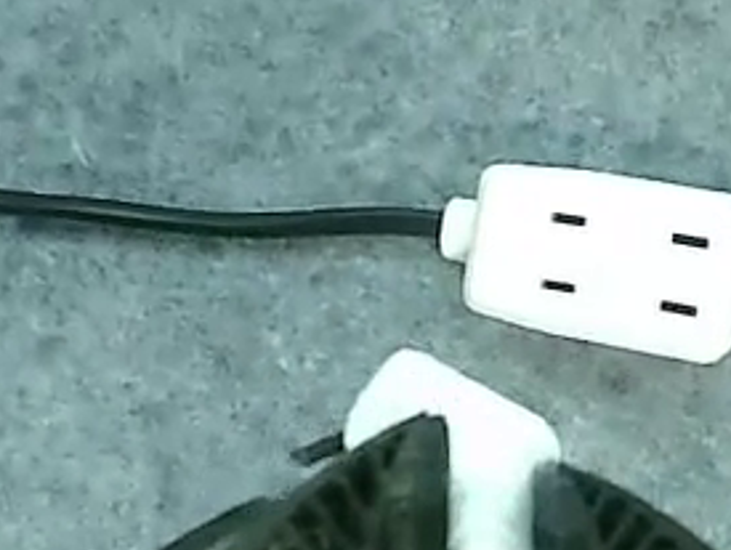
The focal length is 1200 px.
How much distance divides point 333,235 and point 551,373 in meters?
0.050

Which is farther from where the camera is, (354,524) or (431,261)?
(431,261)

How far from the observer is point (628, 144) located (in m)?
0.216

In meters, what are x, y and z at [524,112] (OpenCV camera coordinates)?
(0.029, -0.030, 0.222)

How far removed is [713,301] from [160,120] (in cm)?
11.5

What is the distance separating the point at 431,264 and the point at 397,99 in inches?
1.26

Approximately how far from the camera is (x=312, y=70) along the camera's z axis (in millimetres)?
234

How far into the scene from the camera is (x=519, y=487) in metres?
0.131

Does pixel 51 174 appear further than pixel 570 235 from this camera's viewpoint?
Yes

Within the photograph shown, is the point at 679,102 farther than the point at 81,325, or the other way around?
the point at 81,325

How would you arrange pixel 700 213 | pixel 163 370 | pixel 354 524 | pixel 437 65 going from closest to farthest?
pixel 354 524
pixel 700 213
pixel 437 65
pixel 163 370

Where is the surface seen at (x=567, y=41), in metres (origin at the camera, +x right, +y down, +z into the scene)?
(0.037, -0.043, 0.218)

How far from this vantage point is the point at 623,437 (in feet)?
0.726

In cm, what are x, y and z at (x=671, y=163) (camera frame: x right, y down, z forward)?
(5.5, -2.0, 21.4)

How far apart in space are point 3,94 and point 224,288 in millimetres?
59

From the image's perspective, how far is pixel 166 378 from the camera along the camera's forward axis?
0.819 ft

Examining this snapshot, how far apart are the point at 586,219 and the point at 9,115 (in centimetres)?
12.2

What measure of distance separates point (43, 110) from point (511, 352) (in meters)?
0.105

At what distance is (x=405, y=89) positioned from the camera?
229 millimetres

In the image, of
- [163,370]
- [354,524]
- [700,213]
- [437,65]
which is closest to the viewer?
[354,524]

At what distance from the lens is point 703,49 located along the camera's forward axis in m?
0.210

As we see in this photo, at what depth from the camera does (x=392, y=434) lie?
13.1 cm

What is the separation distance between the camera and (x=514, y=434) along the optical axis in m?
0.139
